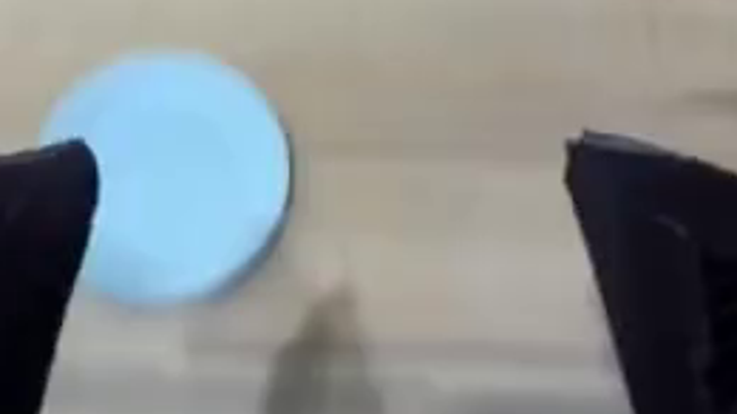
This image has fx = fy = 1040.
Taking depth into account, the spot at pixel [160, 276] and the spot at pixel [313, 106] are 0.10 m apart.
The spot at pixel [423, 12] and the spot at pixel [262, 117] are 0.09 m apart.
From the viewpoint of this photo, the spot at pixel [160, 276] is 0.45 m away.
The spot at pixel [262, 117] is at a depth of 0.46 m.
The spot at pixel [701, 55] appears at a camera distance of 0.48 m.
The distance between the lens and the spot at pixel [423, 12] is 0.48 m.
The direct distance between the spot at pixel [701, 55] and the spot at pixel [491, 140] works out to 0.11 m.
